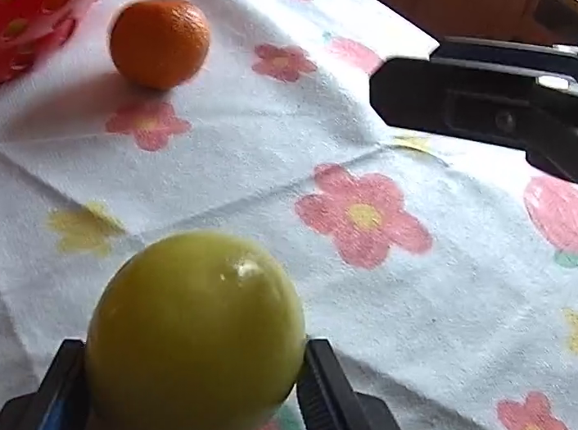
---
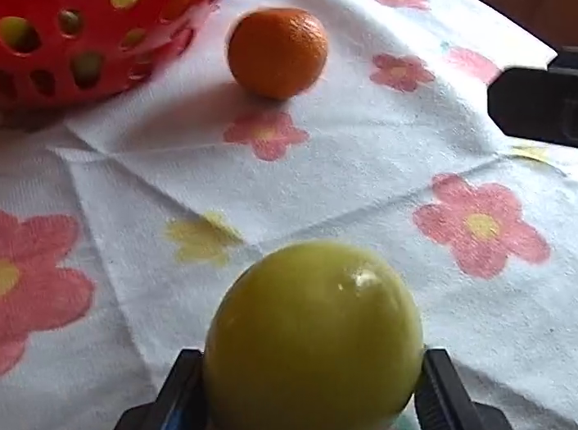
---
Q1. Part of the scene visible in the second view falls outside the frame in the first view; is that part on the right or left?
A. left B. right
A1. A. left

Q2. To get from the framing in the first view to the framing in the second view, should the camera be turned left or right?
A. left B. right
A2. A. left

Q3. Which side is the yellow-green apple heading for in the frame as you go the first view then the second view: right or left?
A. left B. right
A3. B. right

